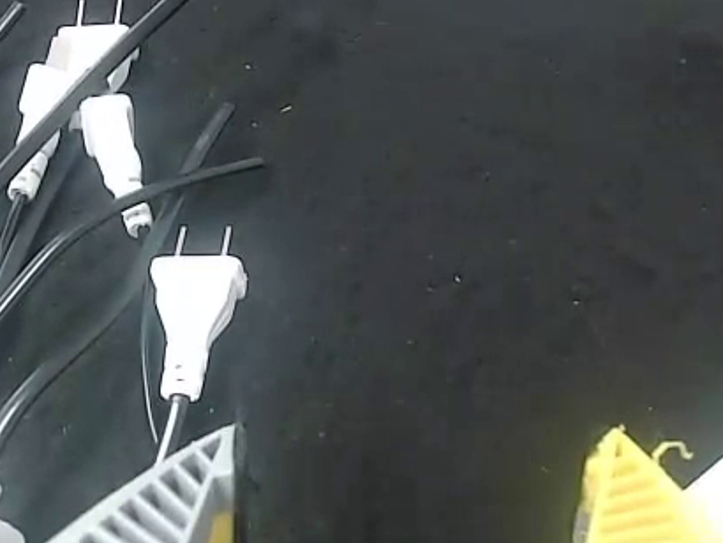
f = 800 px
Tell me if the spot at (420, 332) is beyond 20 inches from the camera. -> no
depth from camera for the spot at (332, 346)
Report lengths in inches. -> 8.4 inches
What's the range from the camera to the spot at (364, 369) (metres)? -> 0.210 metres
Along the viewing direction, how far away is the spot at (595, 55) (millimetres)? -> 292 millimetres
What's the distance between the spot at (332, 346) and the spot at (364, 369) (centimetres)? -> 1.1 centimetres
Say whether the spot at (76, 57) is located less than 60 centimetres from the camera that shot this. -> yes
